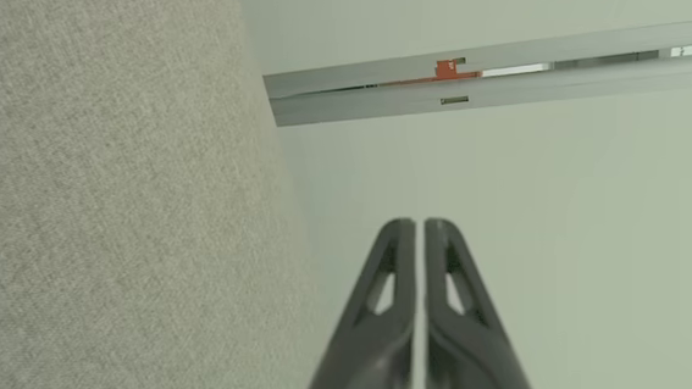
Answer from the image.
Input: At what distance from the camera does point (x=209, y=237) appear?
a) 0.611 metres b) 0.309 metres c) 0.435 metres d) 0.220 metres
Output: b
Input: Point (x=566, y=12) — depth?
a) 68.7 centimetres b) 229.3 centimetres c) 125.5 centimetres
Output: a
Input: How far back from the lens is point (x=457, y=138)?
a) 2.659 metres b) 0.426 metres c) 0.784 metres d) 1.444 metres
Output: c
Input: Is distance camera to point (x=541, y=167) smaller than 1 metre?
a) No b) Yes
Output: b
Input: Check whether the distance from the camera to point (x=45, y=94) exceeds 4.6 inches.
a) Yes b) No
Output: a
